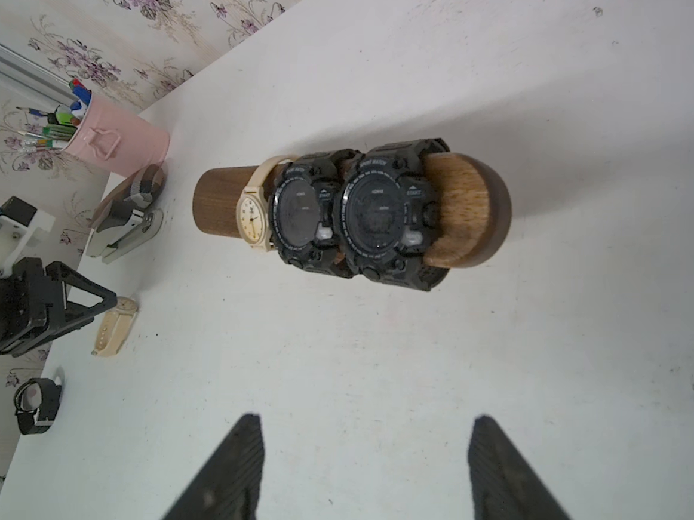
Query: Starting at the black watch near column 388, row 203 in the picture, which direction, left or right, leads horizontally to the cream-strapped watch near column 253, row 218?
Result: left
Query: If the box drawn around the cream-strapped watch near column 253, row 218 is expanded until it covers the black watch near column 388, row 203 too, which vertical edge of the box stays where it was, the right or left one?
Result: left
